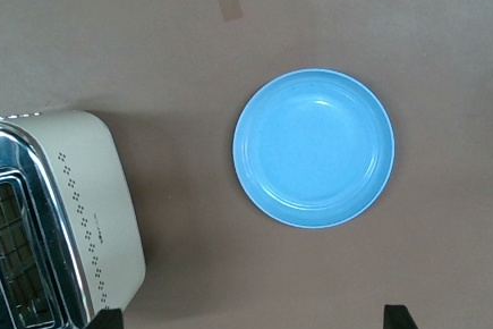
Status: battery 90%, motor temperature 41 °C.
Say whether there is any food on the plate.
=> No, it's empty.
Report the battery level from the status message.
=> 90%
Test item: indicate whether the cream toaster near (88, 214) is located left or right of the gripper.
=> My answer: left.
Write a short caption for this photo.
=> Toaster and plate on a plain surface
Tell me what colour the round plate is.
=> The plate is light blue.
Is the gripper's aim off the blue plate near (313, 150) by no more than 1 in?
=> nope
